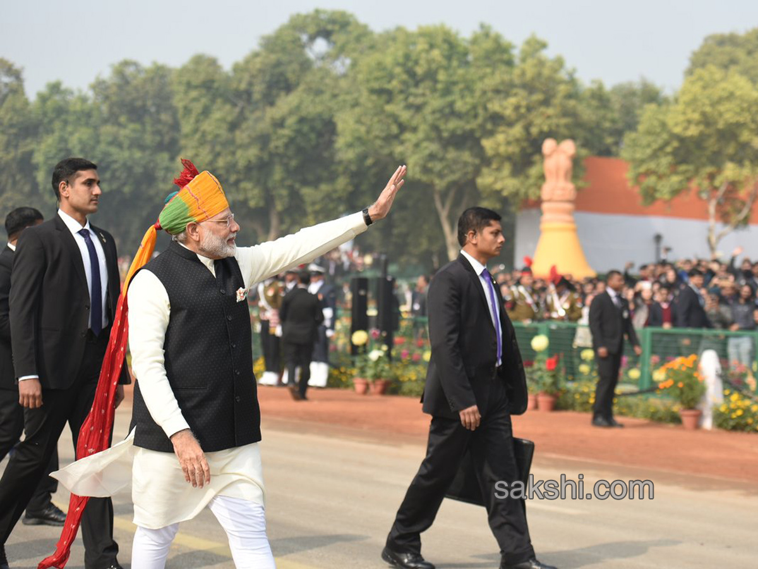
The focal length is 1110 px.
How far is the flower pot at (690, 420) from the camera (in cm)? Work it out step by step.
Edge pixels: (679, 413), (701, 413)
Real size ≈ 26.2 cm
Size in the image = 701 - 679 = 22 px
Distance = focal length · real size / size in the image = 1110 · 26.2 / 22 = 1321.9 cm
